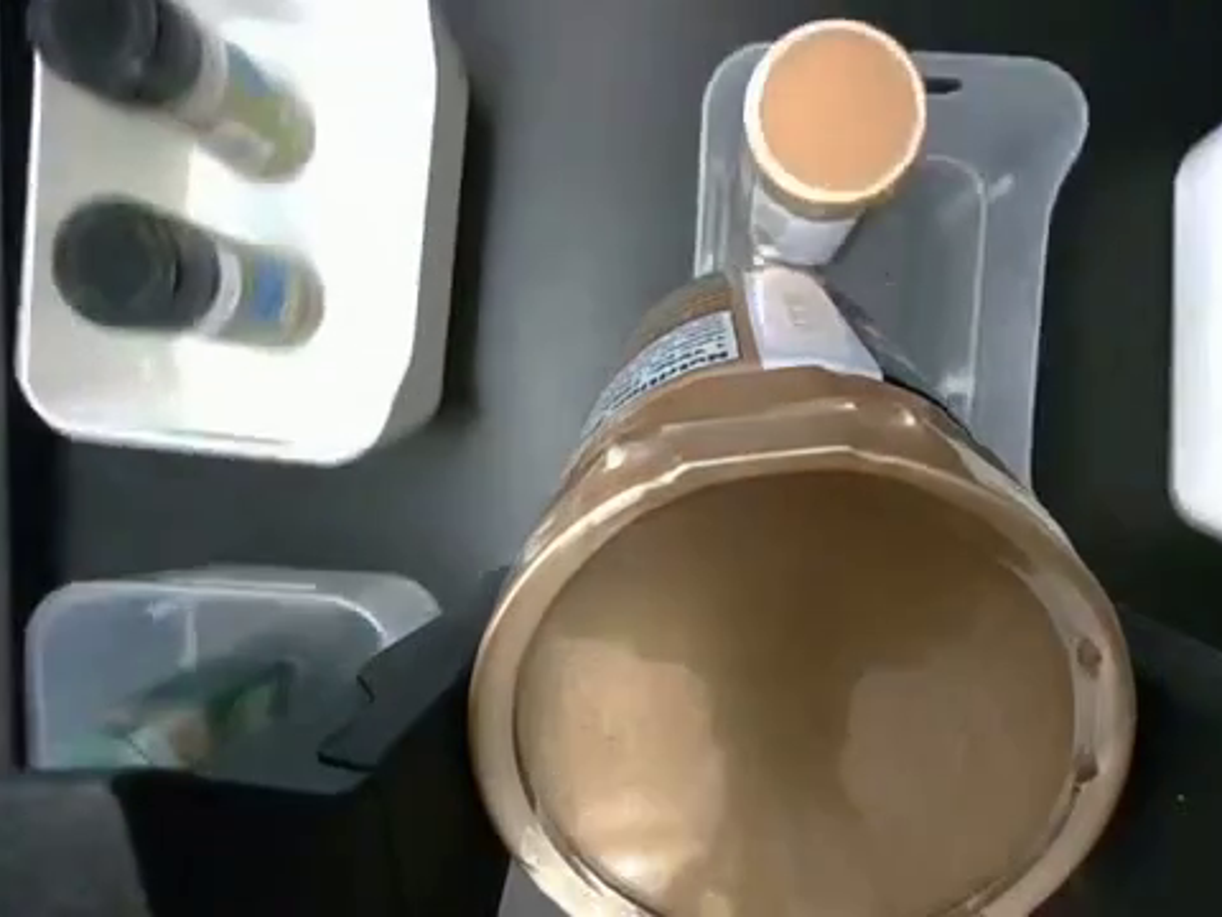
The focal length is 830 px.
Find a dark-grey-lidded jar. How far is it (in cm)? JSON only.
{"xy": [154, 276], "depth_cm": 27.5}
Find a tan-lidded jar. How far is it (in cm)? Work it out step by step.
Position in the image: (838, 90)
Edges: (747, 142), (920, 142)
Span in pixels = 920 - 747 = 173 px
Actual span ≈ 5.6 cm
Depth = focal length * actual span / span in pixels = 830 * 5.6 / 173 = 26.9 cm
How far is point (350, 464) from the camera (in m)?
0.395
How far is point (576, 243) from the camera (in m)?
0.388
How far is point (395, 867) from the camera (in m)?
0.062
